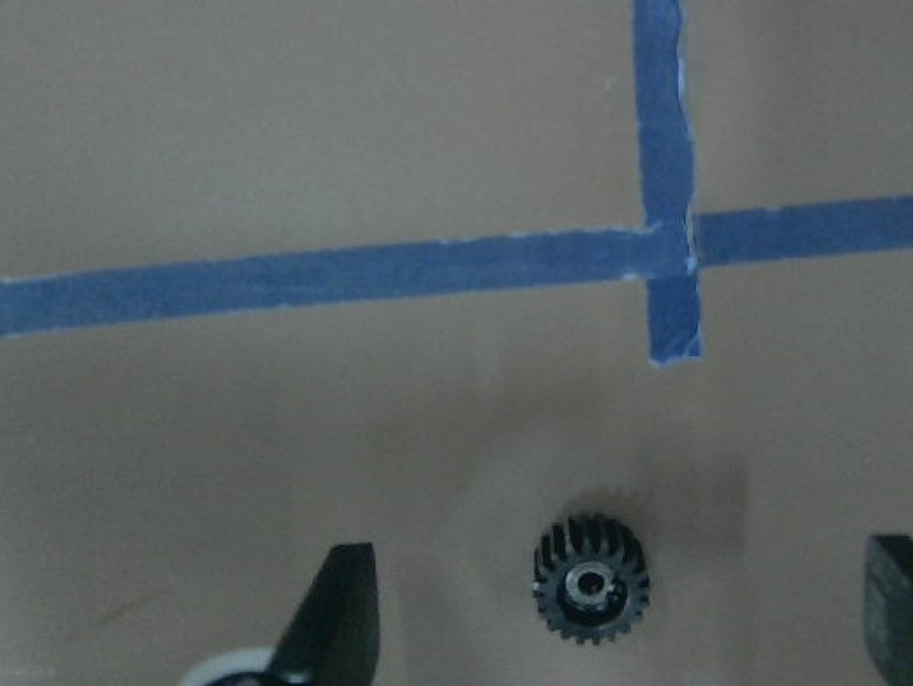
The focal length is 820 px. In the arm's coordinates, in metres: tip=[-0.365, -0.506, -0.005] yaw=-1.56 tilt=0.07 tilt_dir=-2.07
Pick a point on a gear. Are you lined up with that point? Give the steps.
Gear: at (591, 572)
Where the gripper would land: (614, 559)
Gap right in the image ≈ -0.005 m
Gap up in the image ≈ 0.000 m
Image right, in the arm's axes = (cos(yaw), sin(yaw)) = (cos(-1.56), sin(-1.56)) = (0.011, -1.000)
Image up, in the arm's axes = (-sin(yaw), cos(yaw)) = (1.000, 0.011)
Move = gap right × image right + gap up × image up = -0.005 × (0.011, -1.000) + 0.000 × (1.000, 0.011) = (0.000, 0.005) m
New position = tip + move = (-0.365, -0.506) + (0.000, 0.005) = (-0.365, -0.501) m
Distance to move = √(0.000² + 0.005²) = 0.005 m
Lined up (within 0.02 m)? 0.005 < 0.02, so yes
